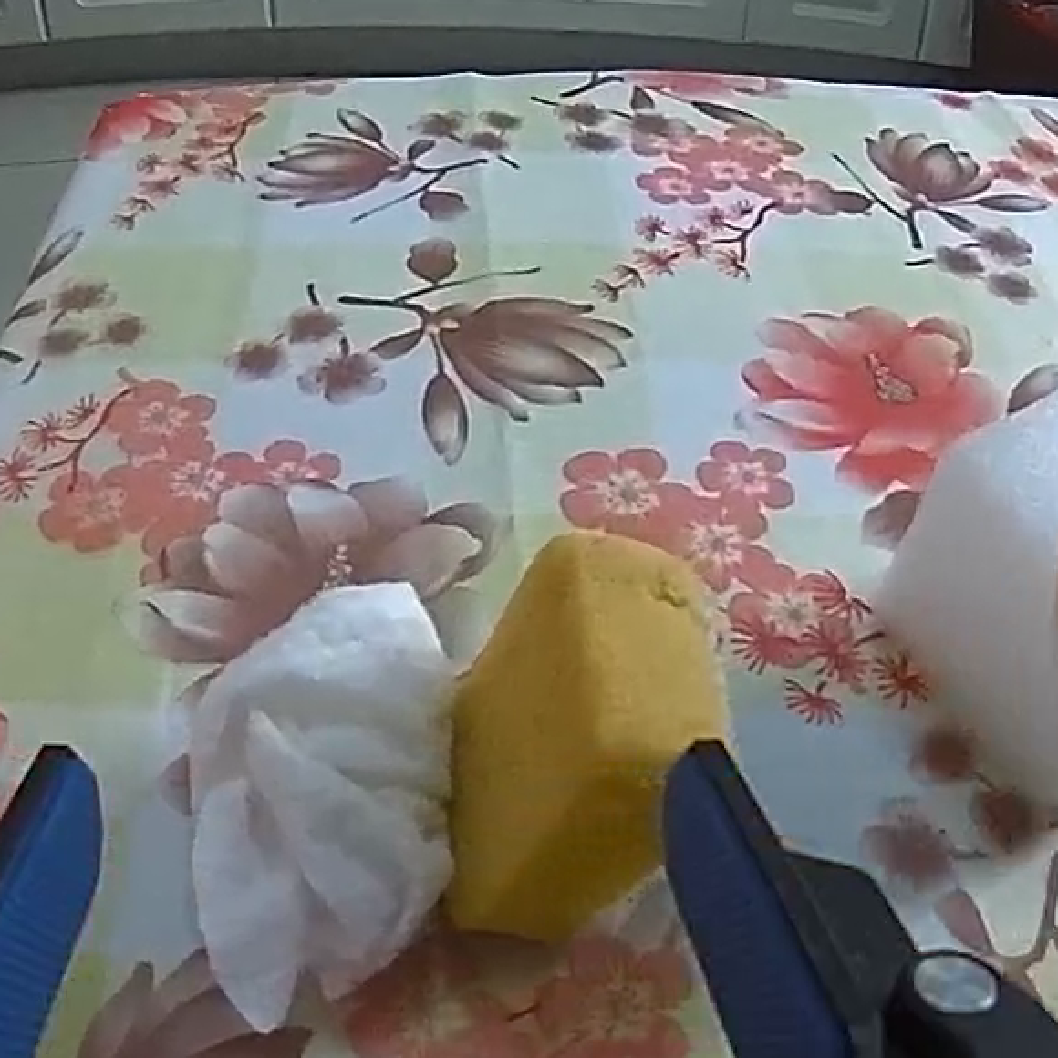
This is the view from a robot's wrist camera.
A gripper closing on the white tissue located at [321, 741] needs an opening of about 4 cm.
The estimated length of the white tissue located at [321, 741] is 7 cm.
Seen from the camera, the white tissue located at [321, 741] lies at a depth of 18 cm.
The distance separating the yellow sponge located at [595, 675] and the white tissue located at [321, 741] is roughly 5 cm.
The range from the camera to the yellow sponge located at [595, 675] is 16 cm.
